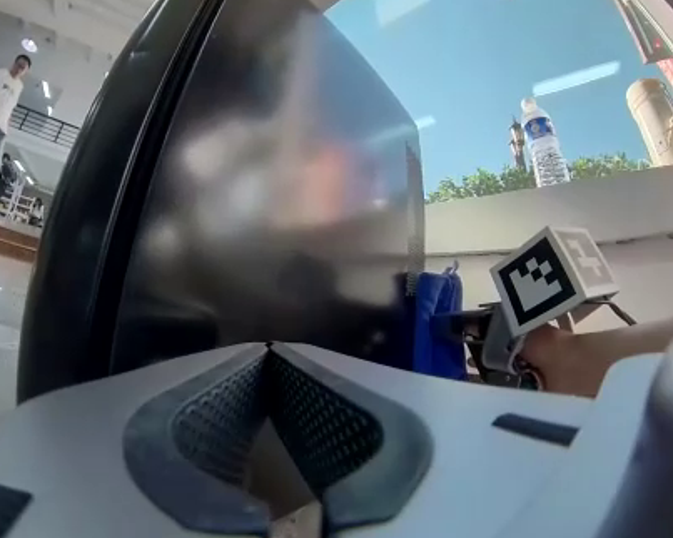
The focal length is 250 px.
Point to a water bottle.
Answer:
(541, 141)

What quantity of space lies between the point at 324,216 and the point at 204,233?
3.71 inches

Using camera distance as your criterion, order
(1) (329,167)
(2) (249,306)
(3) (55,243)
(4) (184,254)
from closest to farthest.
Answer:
(3) (55,243) → (4) (184,254) → (2) (249,306) → (1) (329,167)

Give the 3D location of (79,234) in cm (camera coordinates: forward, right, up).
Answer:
(6.5, -9.8, 0.9)

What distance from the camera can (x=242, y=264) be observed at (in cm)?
12.9

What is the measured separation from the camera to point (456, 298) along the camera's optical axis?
331 mm

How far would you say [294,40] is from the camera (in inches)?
6.16

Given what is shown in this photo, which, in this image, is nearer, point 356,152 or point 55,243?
point 55,243

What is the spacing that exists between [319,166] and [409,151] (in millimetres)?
212

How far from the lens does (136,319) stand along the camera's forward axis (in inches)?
3.36

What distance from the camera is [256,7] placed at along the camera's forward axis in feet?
0.402

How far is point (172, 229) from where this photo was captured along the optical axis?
0.316ft

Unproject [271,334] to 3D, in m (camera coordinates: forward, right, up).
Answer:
(0.151, -0.038, -0.041)

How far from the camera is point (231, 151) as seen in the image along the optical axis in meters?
0.119

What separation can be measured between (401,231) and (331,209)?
0.426 ft

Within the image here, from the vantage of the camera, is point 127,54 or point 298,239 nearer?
point 127,54

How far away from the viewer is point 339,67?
207 mm

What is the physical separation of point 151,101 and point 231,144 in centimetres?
4.9
